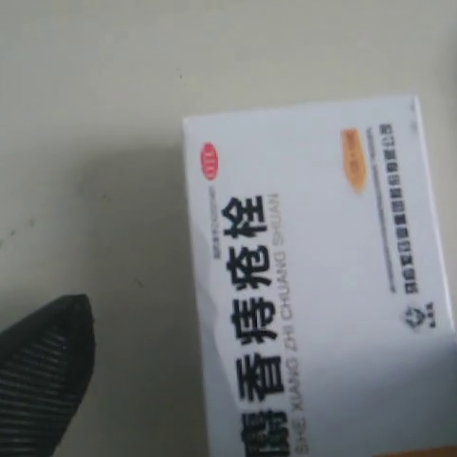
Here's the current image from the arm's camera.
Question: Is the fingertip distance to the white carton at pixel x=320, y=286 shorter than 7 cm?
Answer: Yes.

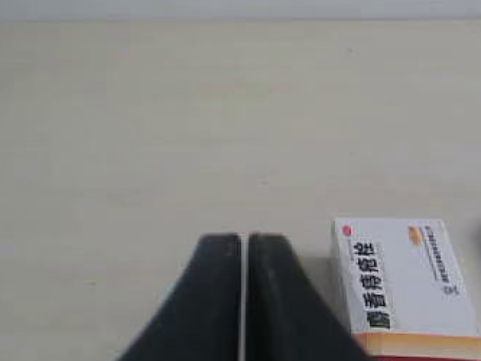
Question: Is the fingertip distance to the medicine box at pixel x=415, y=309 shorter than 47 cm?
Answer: Yes.

